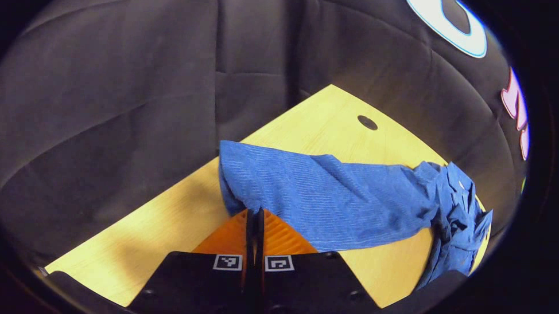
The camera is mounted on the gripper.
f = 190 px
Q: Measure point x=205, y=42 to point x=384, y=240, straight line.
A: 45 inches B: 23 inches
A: B
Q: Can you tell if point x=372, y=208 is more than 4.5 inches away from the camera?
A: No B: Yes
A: B
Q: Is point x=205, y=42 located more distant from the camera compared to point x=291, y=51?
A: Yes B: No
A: B
